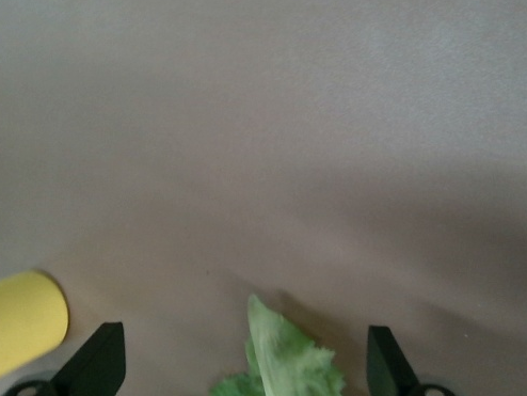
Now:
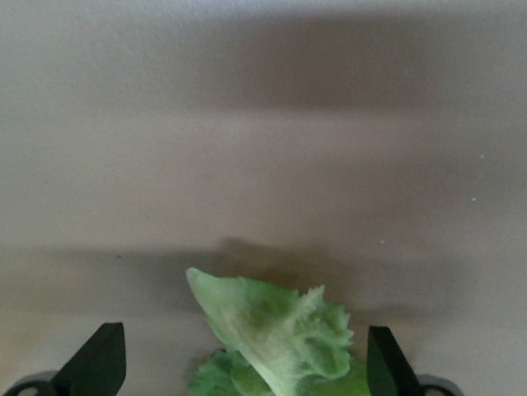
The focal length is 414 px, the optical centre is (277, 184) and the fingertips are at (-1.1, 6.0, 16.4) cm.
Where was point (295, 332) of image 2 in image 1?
[301, 376]
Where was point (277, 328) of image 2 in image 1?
[291, 364]
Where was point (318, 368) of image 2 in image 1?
out of view
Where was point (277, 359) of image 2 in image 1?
[282, 388]
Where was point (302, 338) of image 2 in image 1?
[304, 384]
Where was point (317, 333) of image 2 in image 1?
[316, 385]
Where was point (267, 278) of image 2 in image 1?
[298, 326]
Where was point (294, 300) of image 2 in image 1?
[310, 348]
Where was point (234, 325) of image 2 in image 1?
[263, 346]
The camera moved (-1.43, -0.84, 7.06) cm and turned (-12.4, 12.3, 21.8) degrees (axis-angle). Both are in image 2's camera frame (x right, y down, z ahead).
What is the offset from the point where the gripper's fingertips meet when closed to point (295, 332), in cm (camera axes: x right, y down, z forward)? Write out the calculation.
Same point in image 1: (301, 376)
Lens distortion: small
Without the rotation = (301, 376) rotated by (12.4, -12.3, -21.8) degrees = (264, 272)
Shift in y = 272 − 332 = -60 px
Pixels from centre = 272 − 184 = 88 px
Depth = (focal length × move down − pixels from centre × move ahead) ÷ shift = (414 × (-0.84) − 88 × 7.06) ÷ (-60) = (-347.76 − 621.28) ÷ (-60) = -969.04 ÷ (-60) = 16.2 cm
Right of the camera = (x − centre x) × depth ÷ focal length = (295 − 277) × 16.2 ÷ 414 = 0.7 cm
Down from the camera = (y − centre y) × depth ÷ focal length = (332 − 184) × 16.2 ÷ 414 = 5.8 cm
Offset = (right, down, depth) − fingertips = (0.7, 5.8, 16.2) − (-1.1, 6.0, 16.4) = (1.8, -0.2, -0.2) cm
Between the fingers? yes
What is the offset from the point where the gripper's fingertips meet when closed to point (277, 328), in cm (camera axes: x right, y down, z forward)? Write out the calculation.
Same point in image 1: (291, 364)
Lens distortion: small
Without the rotation = (291, 364) rotated by (12.4, -12.3, -21.8) degrees = (251, 267)
Shift in y = 267 − 328 = -61 px
Pixels from centre = 267 − 184 = 83 px
Depth = (focal length × move down − pixels from centre × move ahead) ÷ shift = (414 × (-0.84) − 83 × 7.06) ÷ (-61) = (-347.76 − 585.98) ÷ (-61) = -933.74 ÷ (-61) = 15.3 cm
Right of the camera = (x − centre x) × depth ÷ focal length = (277 − 277) × 15.3 ÷ 414 = 0.0 cm
Down from the camera = (y − centre y) × depth ÷ focal length = (328 − 184) × 15.3 ÷ 414 = 5.3 cm
Offset = (right, down, depth) − fingertips = (0.0, 5.3, 15.3) − (-1.1, 6.0, 16.4) = (1.1, -0.7, -1.1) cm
Between the fingers? yes
